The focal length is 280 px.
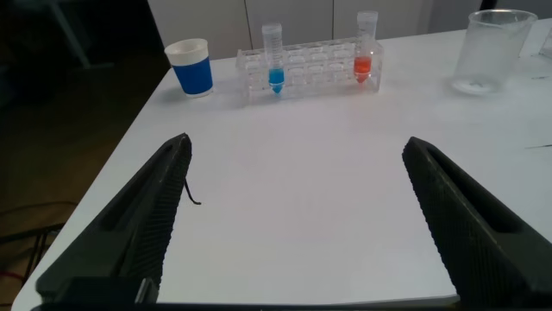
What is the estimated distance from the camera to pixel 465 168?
0.326m

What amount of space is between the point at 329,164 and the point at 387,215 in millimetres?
97

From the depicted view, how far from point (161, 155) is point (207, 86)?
0.460 meters

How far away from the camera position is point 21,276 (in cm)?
113.7

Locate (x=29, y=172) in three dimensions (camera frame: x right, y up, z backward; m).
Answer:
(-1.535, -0.113, -1.758)

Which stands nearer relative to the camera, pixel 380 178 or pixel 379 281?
pixel 379 281

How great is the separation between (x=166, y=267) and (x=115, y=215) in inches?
8.94

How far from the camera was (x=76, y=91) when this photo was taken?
2.622 metres

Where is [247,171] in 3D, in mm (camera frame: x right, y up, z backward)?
(-31, -22, -364)

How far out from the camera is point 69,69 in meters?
2.951

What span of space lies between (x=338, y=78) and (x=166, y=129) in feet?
0.996

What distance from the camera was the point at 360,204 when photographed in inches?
11.95

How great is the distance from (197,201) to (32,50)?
10.526ft

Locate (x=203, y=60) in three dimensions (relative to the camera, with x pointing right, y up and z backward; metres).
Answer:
(-0.121, 0.168, -0.500)

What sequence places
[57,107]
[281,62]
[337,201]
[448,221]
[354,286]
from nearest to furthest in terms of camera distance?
[448,221] < [354,286] < [337,201] < [281,62] < [57,107]

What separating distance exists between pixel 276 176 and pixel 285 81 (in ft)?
0.642

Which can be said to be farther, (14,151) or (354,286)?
(14,151)

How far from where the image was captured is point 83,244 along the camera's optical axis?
0.224 ft

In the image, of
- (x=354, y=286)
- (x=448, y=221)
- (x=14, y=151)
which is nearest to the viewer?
(x=448, y=221)

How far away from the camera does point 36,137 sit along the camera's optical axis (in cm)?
205.9

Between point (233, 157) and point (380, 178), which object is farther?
point (233, 157)

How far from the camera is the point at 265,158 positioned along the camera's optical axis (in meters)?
0.380

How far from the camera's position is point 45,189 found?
1.615 meters
